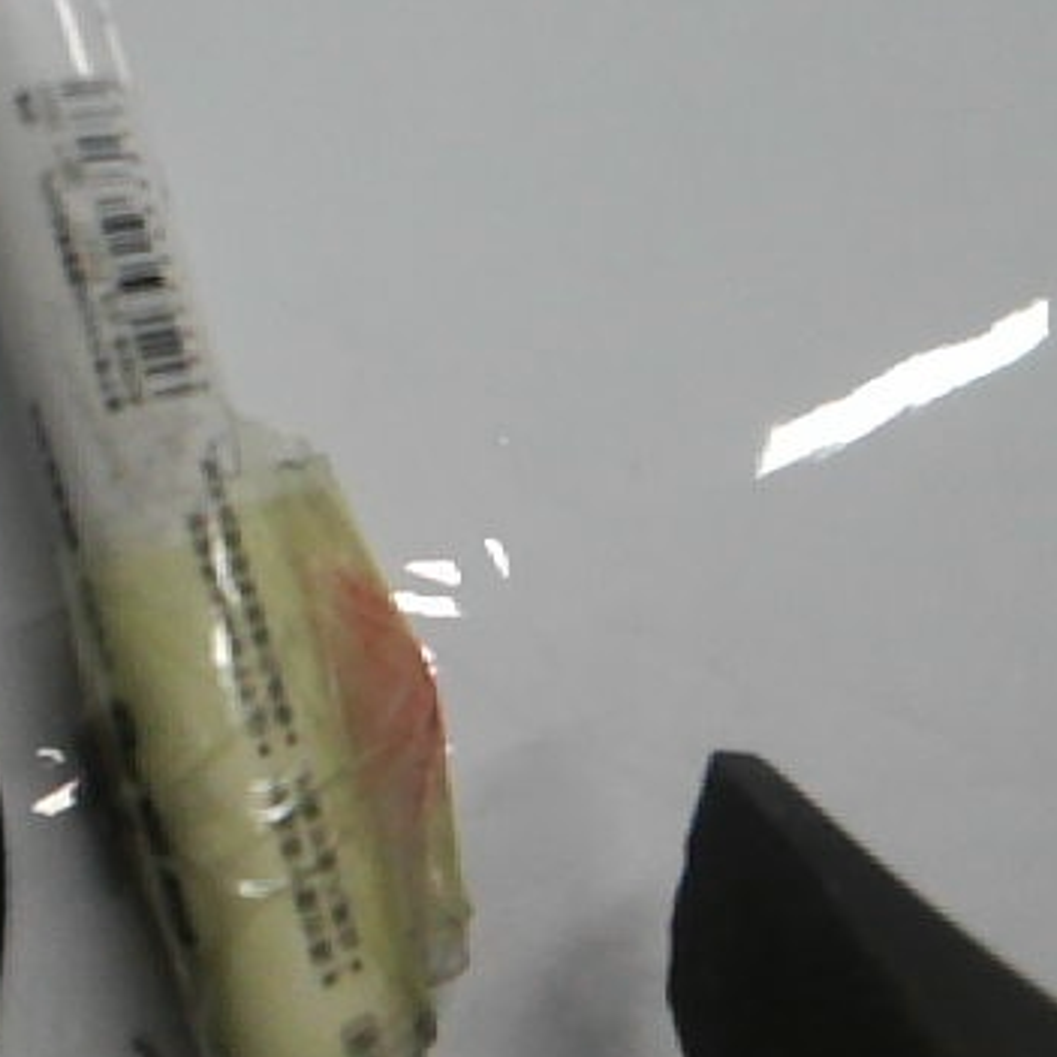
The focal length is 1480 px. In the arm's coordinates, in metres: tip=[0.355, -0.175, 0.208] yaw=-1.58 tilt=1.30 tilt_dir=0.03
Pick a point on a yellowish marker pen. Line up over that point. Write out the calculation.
Yellowish marker pen: at (257, 676)
Spot straight below the gripper: (337, 856)
Offset right in the picture ≈ -0.004 m
Offset up in the picture ≈ 0.002 m
Picture right, in the arm's axes = (cos(yaw), sin(yaw)) = (cos(-1.58), sin(-1.58)) = (-0.009, -1.000)
Picture up, in the arm's axes = (-sin(yaw), cos(yaw)) = (1.000, -0.009)
Move = offset right × picture right + offset up × picture up = -0.004 × (-0.009, -1.000) + 0.002 × (1.000, -0.009) = (0.002, 0.004) m
New position = tip + move = (0.355, -0.175) + (0.002, 0.004) = (0.357, -0.171) m
Distance to move = √(0.002² + 0.004²) = 0.004 m
Lined up before the move (within 0.02 m)? 0.004 < 0.02, so yes
